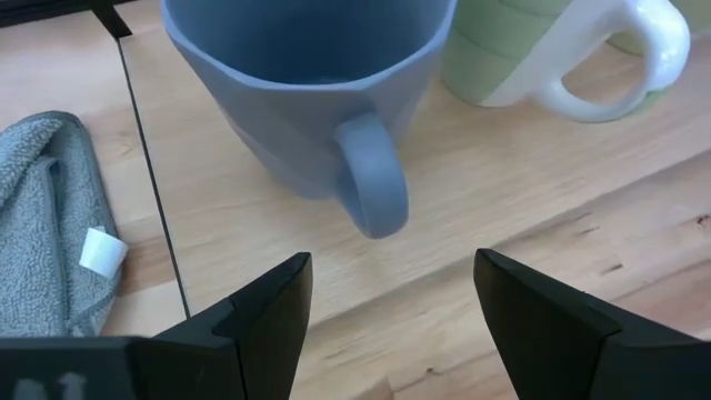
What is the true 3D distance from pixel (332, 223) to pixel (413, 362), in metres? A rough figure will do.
0.09 metres

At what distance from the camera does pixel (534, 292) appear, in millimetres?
75 millimetres

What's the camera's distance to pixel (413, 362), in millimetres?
202 millimetres

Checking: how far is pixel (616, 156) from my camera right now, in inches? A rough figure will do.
10 inches

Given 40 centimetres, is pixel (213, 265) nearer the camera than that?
Yes

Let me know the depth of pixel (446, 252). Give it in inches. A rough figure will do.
9 inches

